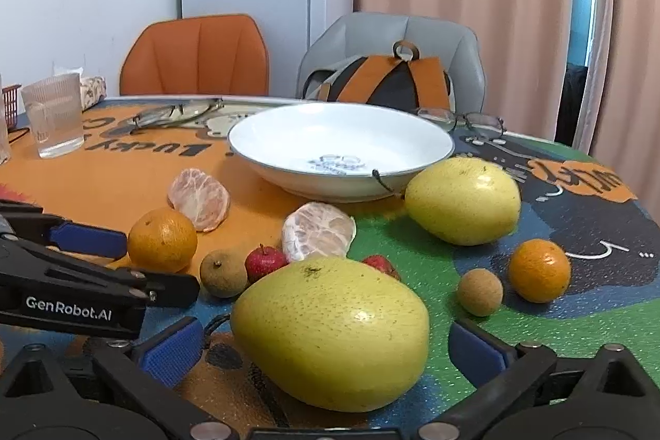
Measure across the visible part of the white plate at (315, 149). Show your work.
Actual span: about 17.9 cm
Edge pixels: (234, 151), (452, 151)
Span in pixels = 452 - 234 = 218 px
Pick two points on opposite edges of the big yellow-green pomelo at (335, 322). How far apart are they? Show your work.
Actual span: about 5.8 cm
Edge pixels: (297, 398), (365, 265)
Span in pixels = sqrt((365 - 297)^2 + (398 - 265)^2) = 149 px
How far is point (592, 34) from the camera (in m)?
1.178
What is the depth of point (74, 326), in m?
0.119
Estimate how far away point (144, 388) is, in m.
0.067
